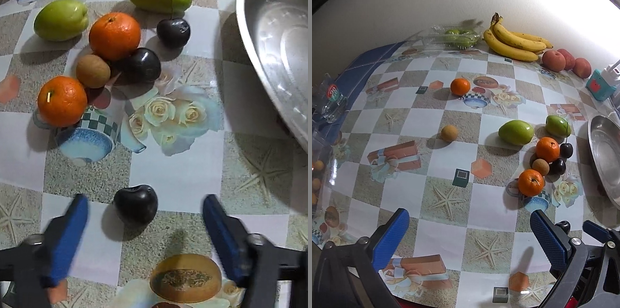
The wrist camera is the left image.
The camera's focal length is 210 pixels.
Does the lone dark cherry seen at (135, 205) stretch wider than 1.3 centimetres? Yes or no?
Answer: yes
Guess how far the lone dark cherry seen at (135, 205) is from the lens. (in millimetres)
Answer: Measured from the camera, the lone dark cherry seen at (135, 205) is 123 millimetres away.
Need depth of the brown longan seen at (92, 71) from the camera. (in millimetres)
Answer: The brown longan seen at (92, 71) sits 138 millimetres from the camera.
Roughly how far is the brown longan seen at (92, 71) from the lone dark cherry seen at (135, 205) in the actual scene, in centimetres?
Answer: The brown longan seen at (92, 71) and the lone dark cherry seen at (135, 205) sit about 9.3 centimetres from each other.
